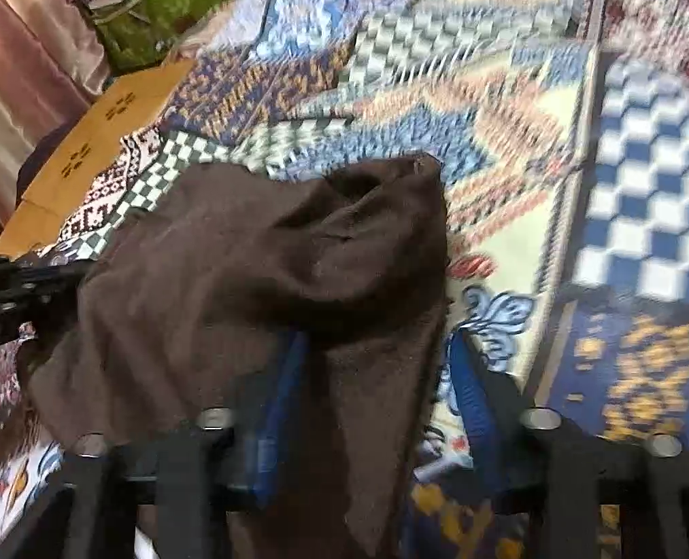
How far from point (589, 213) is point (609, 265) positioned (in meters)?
0.024

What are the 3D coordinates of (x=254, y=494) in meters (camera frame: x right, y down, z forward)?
(-0.016, 0.039, 0.067)

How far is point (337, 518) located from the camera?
0.111 m

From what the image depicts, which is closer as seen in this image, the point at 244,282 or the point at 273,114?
the point at 244,282

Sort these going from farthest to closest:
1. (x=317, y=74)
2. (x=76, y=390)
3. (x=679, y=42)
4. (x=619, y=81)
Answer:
(x=317, y=74) → (x=679, y=42) → (x=76, y=390) → (x=619, y=81)

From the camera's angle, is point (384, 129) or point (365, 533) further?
point (384, 129)

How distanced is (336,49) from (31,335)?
1.239 feet

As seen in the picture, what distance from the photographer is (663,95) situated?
0.471 feet

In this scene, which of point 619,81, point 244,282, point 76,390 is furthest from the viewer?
point 76,390

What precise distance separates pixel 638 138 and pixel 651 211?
0.130 ft

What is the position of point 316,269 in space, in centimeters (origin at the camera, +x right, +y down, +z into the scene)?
(-0.9, -0.3, 14.0)

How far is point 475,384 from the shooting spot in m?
0.094

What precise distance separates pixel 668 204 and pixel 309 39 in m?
0.413

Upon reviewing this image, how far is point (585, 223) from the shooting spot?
0.456 feet

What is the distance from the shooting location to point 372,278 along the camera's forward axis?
0.440 feet

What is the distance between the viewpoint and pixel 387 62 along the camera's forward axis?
329mm

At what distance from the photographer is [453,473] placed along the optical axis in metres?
0.110

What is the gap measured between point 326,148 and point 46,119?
5.247 feet

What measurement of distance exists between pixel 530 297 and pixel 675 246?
0.197ft

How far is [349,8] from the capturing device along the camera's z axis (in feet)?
1.279

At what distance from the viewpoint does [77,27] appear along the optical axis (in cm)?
125.6

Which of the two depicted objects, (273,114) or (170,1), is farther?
(170,1)

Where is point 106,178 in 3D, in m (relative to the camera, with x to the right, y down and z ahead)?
(-0.285, -0.113, 0.433)
